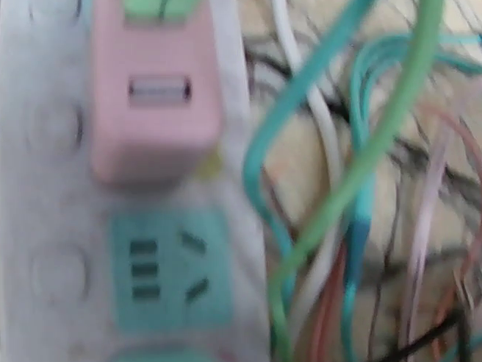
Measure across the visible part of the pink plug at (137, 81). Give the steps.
Real span ≈ 2.5 cm
Opposite edges: (92, 81), (219, 81)
Apparent span = 219 - 92 = 127 px
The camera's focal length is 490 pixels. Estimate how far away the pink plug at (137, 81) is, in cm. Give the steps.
Depth = focal length × real span / apparent span = 490 × 2.5 / 127 = 9.6 cm
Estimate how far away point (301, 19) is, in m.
0.18
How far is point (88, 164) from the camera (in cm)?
13.4
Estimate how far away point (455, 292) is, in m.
0.19
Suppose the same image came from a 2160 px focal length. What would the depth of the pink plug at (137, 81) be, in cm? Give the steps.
Depth = focal length × real span / apparent span = 2160 × 2.5 / 127 = 42.5 cm
